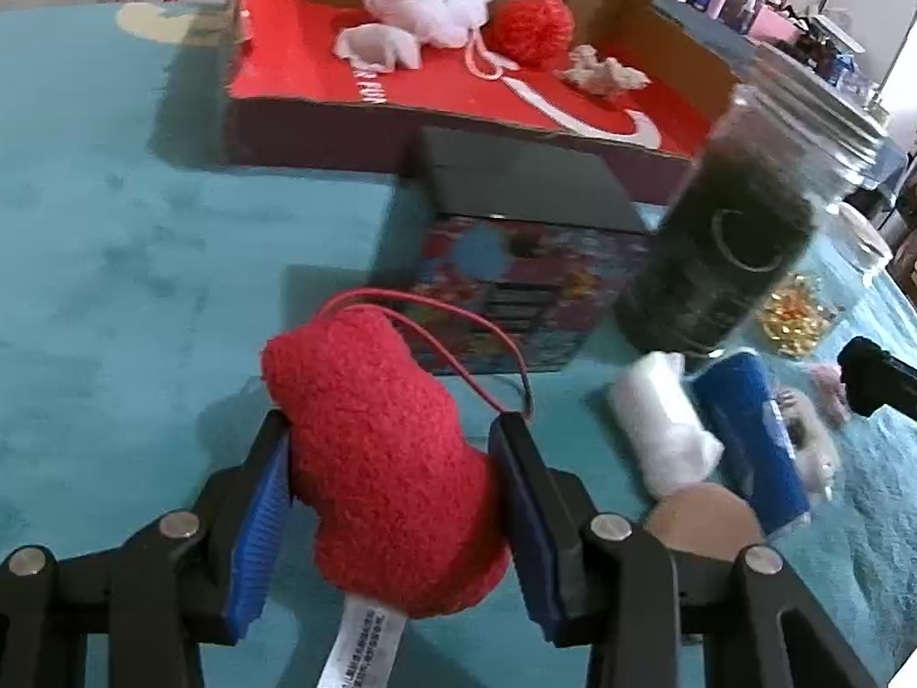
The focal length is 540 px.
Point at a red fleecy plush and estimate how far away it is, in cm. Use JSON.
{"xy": [404, 498], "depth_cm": 9.3}
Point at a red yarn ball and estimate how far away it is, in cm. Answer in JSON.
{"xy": [530, 29], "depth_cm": 37.7}
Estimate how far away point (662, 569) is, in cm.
6.2
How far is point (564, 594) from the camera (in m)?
0.06
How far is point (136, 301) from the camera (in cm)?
16.3
